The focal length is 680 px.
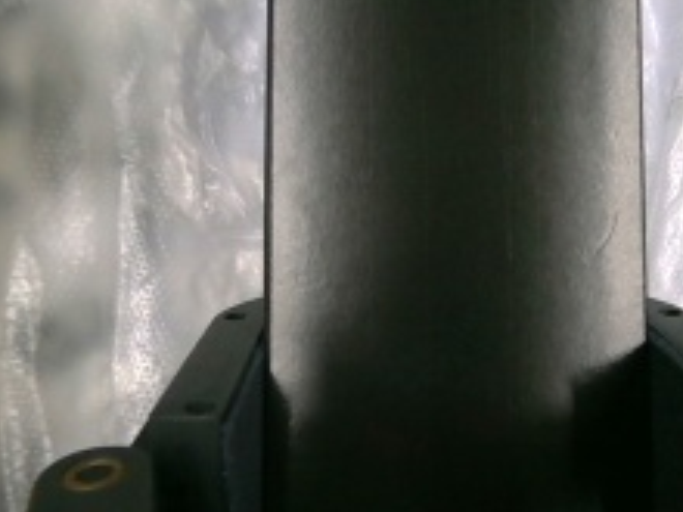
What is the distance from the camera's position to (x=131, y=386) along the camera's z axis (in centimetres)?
13.9

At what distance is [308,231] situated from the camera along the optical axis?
0.085 metres

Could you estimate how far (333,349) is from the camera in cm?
8.3

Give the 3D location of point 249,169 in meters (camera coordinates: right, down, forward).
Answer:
(-0.020, -0.019, 0.152)

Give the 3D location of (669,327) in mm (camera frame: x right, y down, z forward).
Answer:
(42, 9, 84)

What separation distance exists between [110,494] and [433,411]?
37 mm

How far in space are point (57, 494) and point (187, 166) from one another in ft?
0.308

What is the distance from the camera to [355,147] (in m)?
0.086

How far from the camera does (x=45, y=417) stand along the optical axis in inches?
5.13

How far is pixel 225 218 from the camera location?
0.490 feet

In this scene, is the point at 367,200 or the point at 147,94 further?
the point at 147,94

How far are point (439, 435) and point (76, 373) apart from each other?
3.30 inches

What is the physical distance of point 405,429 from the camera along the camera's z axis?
0.264 feet

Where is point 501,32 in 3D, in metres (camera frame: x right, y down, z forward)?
(0.020, -0.028, 0.086)

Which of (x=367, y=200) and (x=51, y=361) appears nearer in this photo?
(x=367, y=200)

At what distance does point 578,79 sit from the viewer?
86 mm

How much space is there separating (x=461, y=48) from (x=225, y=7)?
0.085m

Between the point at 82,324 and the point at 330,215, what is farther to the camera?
the point at 82,324

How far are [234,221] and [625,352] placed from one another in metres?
0.092

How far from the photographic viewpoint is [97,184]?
0.141m

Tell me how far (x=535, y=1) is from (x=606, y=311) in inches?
1.60
